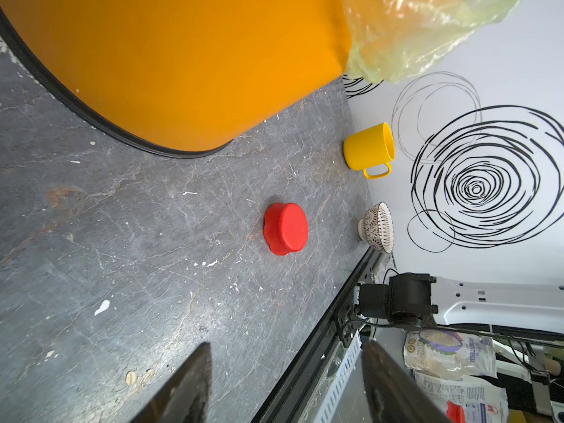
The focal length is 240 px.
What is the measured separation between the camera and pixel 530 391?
0.592 meters

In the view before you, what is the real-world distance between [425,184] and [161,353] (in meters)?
0.685

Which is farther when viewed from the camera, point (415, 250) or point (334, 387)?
point (415, 250)

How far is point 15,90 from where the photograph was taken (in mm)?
165

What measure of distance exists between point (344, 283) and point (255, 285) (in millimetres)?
254

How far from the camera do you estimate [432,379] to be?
0.663 meters

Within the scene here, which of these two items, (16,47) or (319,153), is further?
(319,153)

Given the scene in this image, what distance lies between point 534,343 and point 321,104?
0.746 m

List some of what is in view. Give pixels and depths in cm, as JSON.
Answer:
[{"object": "table", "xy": [98, 238], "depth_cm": 18.6}]

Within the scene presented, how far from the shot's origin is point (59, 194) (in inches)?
6.82

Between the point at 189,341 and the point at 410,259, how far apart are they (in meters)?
0.699

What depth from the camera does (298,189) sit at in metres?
0.402

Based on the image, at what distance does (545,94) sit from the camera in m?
0.470

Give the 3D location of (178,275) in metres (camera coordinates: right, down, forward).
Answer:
(-0.099, 0.058, 0.229)

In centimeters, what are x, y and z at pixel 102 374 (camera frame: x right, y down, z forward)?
(-13.3, 11.2, 17.6)

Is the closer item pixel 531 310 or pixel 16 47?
pixel 16 47

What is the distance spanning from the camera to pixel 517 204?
543mm

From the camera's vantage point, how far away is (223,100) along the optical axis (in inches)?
6.53
